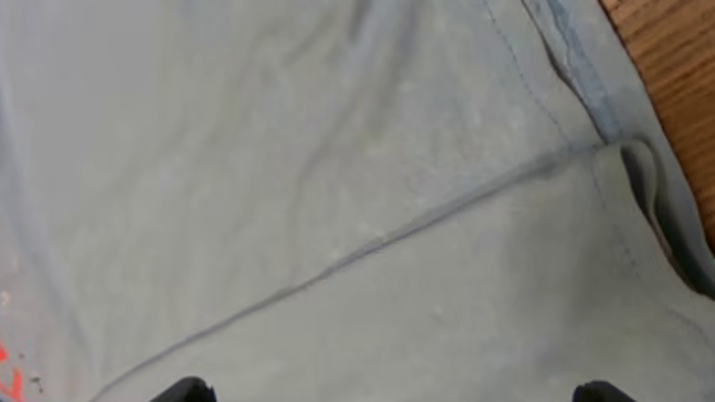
**Estimate the distance from the camera to pixel column 93, row 181.
A: 29.5 cm
B: 14.1 cm
C: 6.7 cm**
A

**Range to pixel column 642, row 121?
A: 29.0 cm
B: 56.2 cm
C: 15.0 cm
D: 108.9 cm**
C

**So is pixel column 678, row 79 further from the camera than 20 cm, would you say?
A: No
B: Yes**
A

**So how far away from us is pixel column 563, row 111 in this picture?
A: 16.0 cm
B: 32.6 cm**
A

**Depth estimate for pixel column 134, row 241, please.
A: 13.6 cm
B: 29.5 cm**
B

**How far off is pixel column 283, row 292 from whoever took this picture?
A: 51.7 cm
B: 25.1 cm**
B

**How far away from the viewer does pixel column 461, row 267 sit?
A: 30.3 cm
B: 19.8 cm**
B

